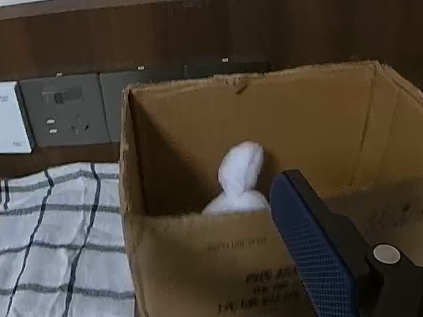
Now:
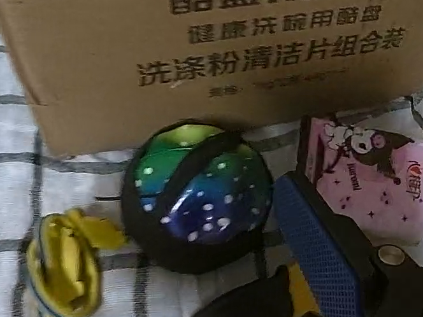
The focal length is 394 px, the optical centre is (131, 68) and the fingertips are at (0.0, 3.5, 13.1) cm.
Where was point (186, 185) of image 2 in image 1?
out of view
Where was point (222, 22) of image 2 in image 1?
[274, 284]
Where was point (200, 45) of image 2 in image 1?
[258, 294]
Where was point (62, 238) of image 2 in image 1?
out of view
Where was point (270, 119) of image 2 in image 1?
out of view
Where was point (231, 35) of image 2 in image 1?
[278, 288]
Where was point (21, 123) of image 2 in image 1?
[121, 315]
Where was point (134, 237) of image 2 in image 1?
out of view
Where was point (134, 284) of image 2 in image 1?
out of view
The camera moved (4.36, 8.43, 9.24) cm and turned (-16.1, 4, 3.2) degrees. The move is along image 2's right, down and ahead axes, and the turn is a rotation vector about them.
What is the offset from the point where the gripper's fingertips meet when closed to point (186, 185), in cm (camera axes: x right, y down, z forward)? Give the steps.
Same point in image 1: out of view, so can't triangulate
Estimated depth ≈ 13.0 cm
Right of the camera ≈ 1.9 cm
Down from the camera ≈ 4.0 cm
Offset = (right, down, depth) − fingertips = (1.9, 4.0, 13.0) − (0.0, 3.5, 13.1) = (1.9, 0.5, -0.1) cm
Would the fingertips close on that exact spot? yes
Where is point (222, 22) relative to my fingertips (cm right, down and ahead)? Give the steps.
Same point in image 1: (274, 284)
Lens distortion: too large to triangulate
Estimated depth ≈ 14.9 cm
Right of the camera = (x − centre x) × depth ÷ focal length = (222 − 131) × 14.9 ÷ 394 = 3.4 cm
Down from the camera = (y − centre y) × depth ÷ focal length = (22 − 68) × 14.9 ÷ 394 = -1.7 cm
Offset = (right, down, depth) − fingertips = (3.4, -1.7, 14.9) − (0.0, 3.5, 13.1) = (3.4, -5.2, 1.8) cm
Would the fingertips close on that exact spot? no
